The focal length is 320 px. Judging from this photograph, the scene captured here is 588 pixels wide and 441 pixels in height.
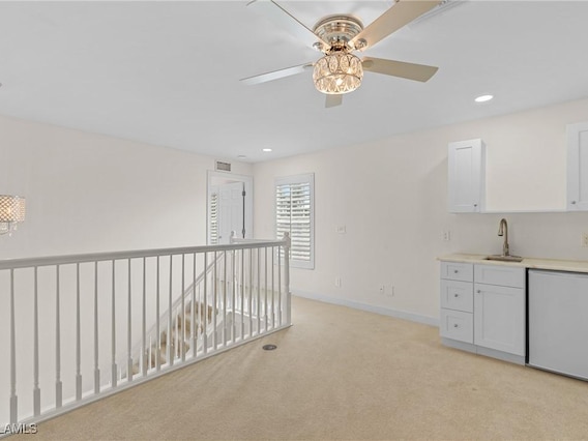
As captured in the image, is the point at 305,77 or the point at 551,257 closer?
the point at 305,77

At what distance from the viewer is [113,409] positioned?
2.13 m

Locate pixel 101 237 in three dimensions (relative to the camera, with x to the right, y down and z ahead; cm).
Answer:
(-251, 22, 420)

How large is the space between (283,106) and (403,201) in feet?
6.75

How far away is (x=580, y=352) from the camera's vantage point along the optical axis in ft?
8.30

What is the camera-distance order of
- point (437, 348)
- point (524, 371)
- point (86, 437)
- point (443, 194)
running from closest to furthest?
1. point (86, 437)
2. point (524, 371)
3. point (437, 348)
4. point (443, 194)

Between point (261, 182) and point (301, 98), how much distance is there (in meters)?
3.22

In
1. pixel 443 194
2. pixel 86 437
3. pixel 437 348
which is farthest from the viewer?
pixel 443 194

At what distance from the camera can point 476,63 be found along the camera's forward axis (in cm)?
230

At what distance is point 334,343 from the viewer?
333 cm

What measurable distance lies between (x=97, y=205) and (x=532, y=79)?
486 cm

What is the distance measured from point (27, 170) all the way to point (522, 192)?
17.6 ft

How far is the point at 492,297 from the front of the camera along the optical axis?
2.96 m

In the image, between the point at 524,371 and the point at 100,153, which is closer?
the point at 524,371

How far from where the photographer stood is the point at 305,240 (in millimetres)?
5369

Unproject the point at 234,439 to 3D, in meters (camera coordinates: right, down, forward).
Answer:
(-0.35, 1.28, 1.86)

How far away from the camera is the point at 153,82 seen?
264 cm

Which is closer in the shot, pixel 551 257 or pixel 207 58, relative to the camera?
pixel 207 58

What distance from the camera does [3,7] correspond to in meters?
1.74

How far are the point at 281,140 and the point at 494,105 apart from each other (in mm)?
2543

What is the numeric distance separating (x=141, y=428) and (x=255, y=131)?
3215 millimetres

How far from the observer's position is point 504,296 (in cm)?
289

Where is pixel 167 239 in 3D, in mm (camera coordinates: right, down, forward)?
(-1937, 292, 4900)
